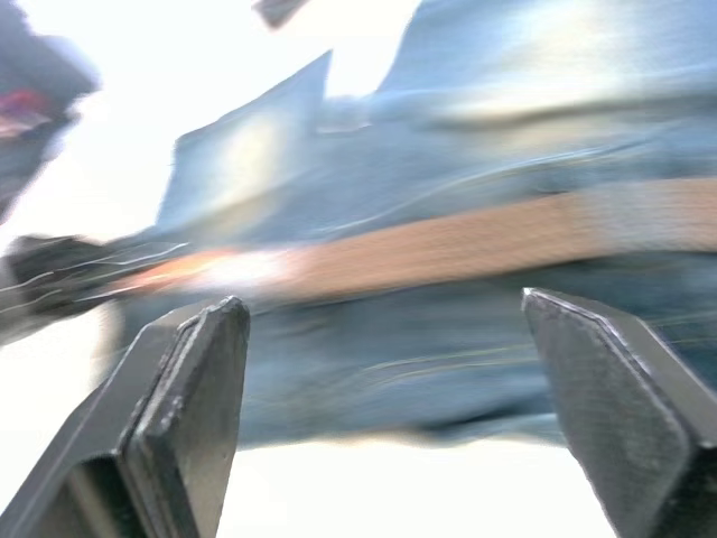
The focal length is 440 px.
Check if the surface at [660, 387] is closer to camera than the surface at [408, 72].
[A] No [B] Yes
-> B
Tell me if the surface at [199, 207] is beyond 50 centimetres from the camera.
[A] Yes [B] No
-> B
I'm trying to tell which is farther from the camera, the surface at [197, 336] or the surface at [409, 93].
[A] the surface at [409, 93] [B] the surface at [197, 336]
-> A
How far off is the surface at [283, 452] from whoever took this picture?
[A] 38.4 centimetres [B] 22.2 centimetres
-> B
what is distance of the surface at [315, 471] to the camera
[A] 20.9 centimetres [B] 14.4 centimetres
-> A
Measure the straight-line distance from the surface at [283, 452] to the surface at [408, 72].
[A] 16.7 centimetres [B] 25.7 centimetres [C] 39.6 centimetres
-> B
